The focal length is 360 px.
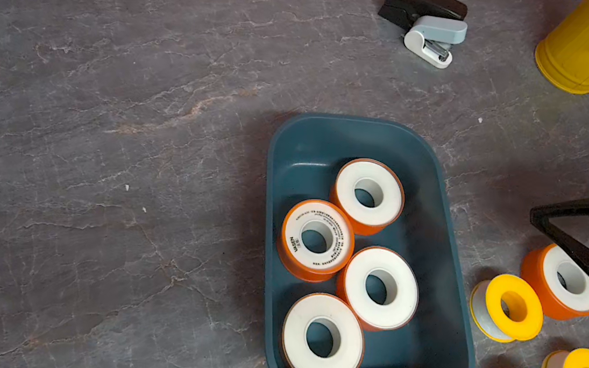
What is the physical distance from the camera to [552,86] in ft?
1.784

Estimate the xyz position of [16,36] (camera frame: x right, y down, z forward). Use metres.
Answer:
(-0.319, -0.156, 0.398)

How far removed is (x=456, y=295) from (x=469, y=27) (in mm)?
401

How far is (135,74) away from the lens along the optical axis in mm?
410

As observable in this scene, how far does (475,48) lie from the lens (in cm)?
54.6

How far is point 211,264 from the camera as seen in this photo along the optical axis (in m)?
0.335

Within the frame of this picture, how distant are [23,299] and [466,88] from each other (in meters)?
0.547

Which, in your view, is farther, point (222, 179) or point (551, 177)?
point (551, 177)

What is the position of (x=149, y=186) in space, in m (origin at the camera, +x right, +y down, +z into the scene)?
(-0.148, 0.004, 0.355)

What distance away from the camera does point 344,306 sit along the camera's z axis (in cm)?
31.7

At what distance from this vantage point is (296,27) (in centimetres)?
49.3

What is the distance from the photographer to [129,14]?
0.446 meters

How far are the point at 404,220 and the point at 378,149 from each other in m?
0.074

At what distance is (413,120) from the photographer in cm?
46.7

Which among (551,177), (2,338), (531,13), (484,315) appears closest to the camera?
(2,338)

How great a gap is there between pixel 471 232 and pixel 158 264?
0.332 meters

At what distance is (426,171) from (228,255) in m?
0.206

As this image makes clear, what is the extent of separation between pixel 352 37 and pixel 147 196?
13.00 inches

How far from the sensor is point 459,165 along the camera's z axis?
1.483ft

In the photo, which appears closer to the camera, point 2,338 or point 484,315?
point 2,338

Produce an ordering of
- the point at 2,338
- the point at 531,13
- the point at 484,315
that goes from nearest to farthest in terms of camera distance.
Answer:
the point at 2,338 < the point at 484,315 < the point at 531,13

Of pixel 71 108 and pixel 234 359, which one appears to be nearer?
pixel 234 359

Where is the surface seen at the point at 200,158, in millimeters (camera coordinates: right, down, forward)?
(-101, -24, 382)
